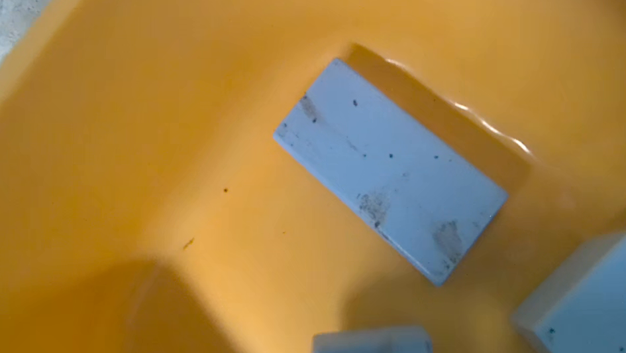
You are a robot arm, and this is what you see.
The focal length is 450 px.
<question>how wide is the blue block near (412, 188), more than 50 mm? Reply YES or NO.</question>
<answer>NO</answer>
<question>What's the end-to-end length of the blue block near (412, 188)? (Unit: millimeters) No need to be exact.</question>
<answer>56</answer>
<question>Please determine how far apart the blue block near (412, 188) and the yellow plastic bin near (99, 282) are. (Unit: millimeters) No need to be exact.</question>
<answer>96</answer>
